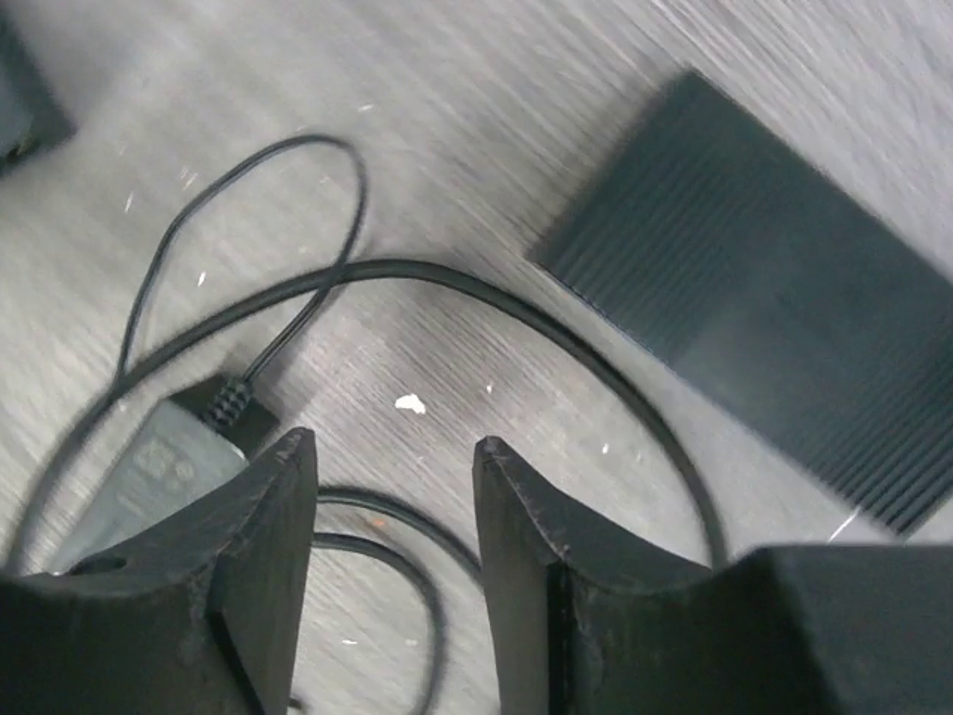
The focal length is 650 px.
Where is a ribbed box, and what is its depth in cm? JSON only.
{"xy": [795, 358], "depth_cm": 18.2}
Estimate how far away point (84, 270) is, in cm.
21.9
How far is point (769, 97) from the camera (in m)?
0.192
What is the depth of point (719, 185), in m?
0.173
